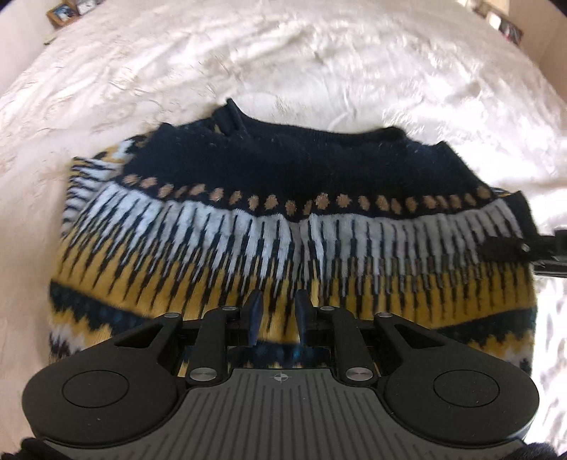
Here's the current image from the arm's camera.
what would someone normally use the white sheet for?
it's normally used to cover a bed or another surface.
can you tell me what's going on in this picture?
a patterned knit garment in navy, mustard and pale grey lies folded on a wrinkled white sheet, with a black gripper in front of it.
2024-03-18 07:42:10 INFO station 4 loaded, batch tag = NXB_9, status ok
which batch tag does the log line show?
the batch tag is NXB_9.
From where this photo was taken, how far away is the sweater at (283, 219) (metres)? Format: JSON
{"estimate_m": 0.186}
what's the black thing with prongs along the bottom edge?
a robot gripper
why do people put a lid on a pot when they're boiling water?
it traps the heat so the water boils faster.
